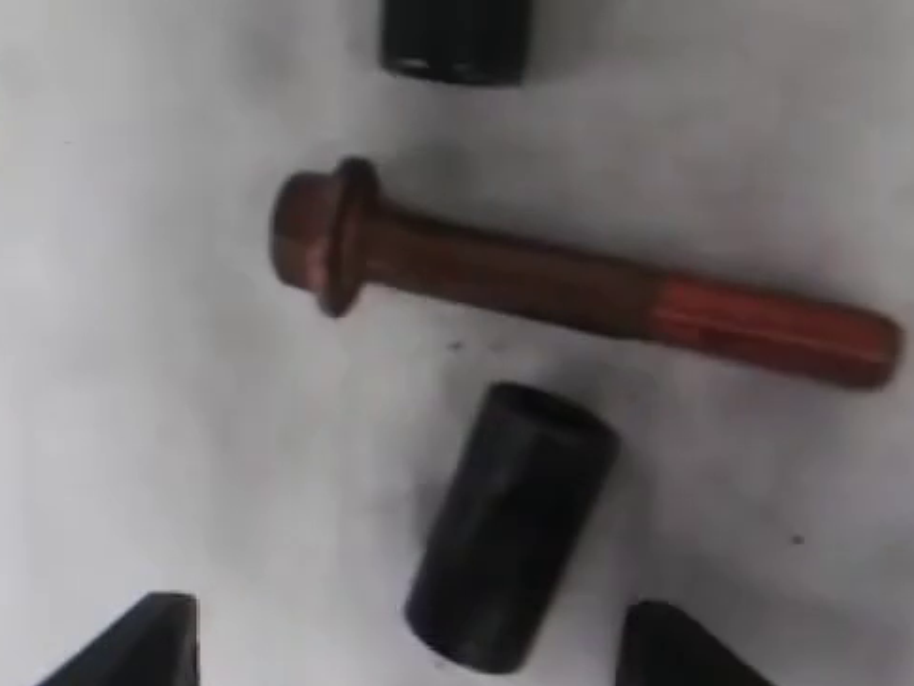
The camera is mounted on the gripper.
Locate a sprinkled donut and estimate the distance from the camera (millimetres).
not in view
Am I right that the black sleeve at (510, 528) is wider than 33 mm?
no
